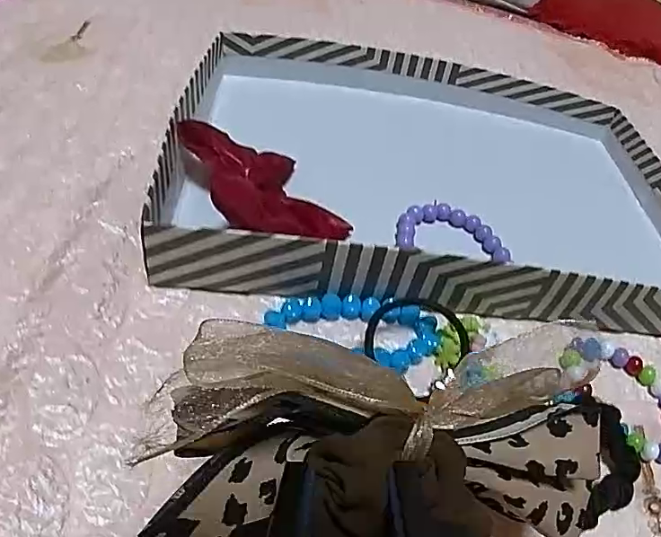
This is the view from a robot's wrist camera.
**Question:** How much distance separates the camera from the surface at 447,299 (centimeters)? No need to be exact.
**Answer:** 25 cm.

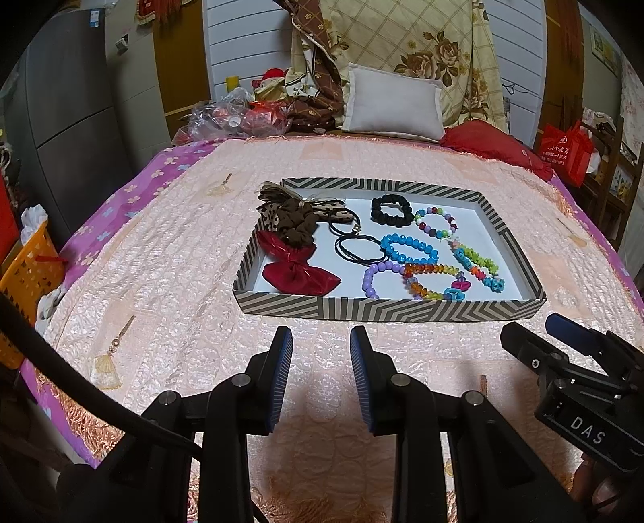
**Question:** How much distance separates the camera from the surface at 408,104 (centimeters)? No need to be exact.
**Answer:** 78 cm.

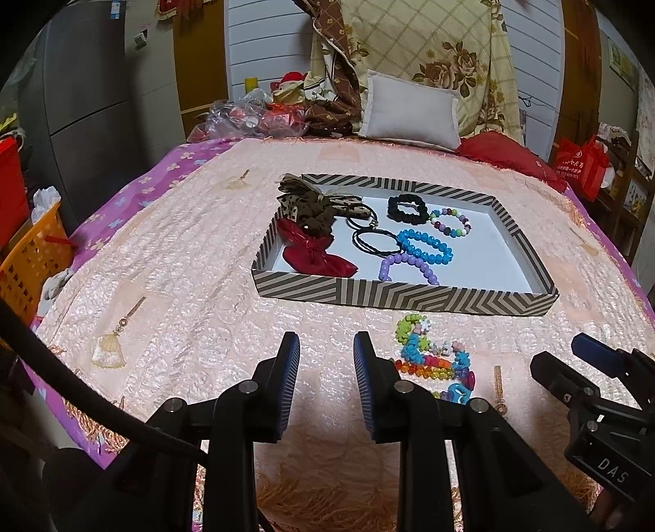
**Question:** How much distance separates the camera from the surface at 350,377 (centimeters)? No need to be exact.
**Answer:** 19 cm.

